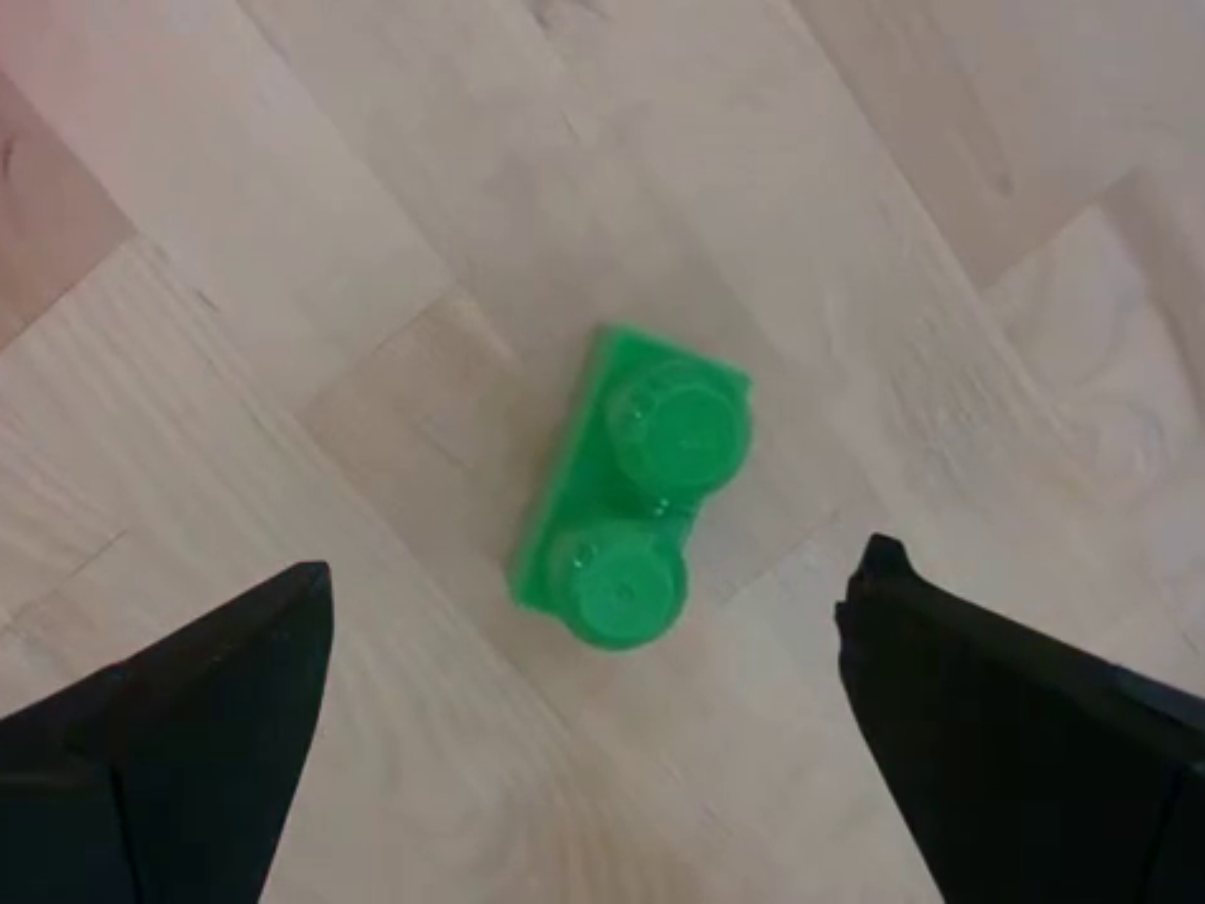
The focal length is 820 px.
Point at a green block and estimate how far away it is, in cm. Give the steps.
Position in the image: (659, 426)
Opposite edges: (579, 637), (687, 353)
Span in the image = √((687 - 579)² + (637 - 353)²) = 304 px
Physical span ≈ 5.9 cm
Depth = focal length · physical span / span in the image = 820 · 5.9 / 304 = 15.9 cm
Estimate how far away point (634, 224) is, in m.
0.18
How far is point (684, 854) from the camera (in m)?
0.21
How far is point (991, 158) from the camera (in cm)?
18.4
